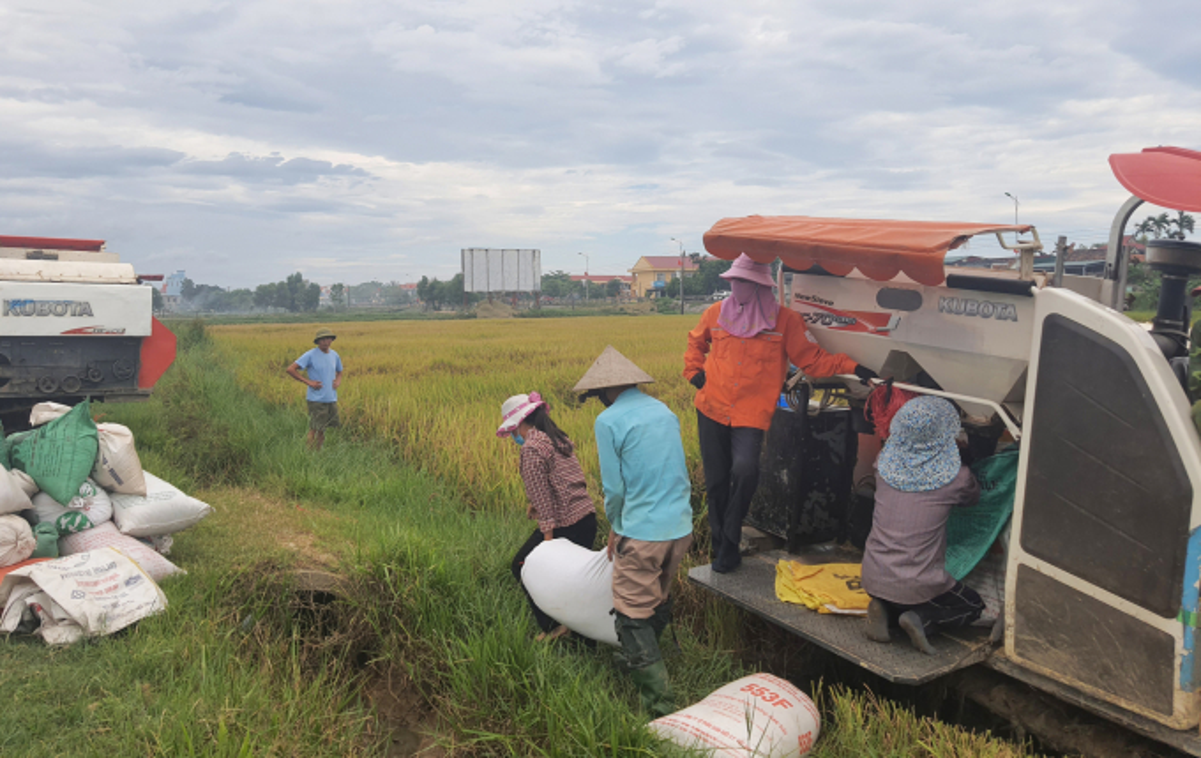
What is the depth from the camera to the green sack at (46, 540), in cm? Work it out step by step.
Edge pixels: (45, 522), (45, 557)
Physical span across the line of sight: about 19.2 cm
Span in pixels = 557 - 522 = 35 px
Focal length: about 820 px
Depth = focal length * physical span / span in pixels = 820 * 19.2 / 35 = 449.8 cm
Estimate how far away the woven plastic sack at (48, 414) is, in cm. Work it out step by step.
Edge pixels: (30, 423), (71, 407)
Physical span across the line of sight: about 27.5 cm
Span in pixels = sqrt((71 - 30)^2 + (423 - 407)^2) = 44 px
Depth = focal length * physical span / span in pixels = 820 * 27.5 / 44 = 512.5 cm
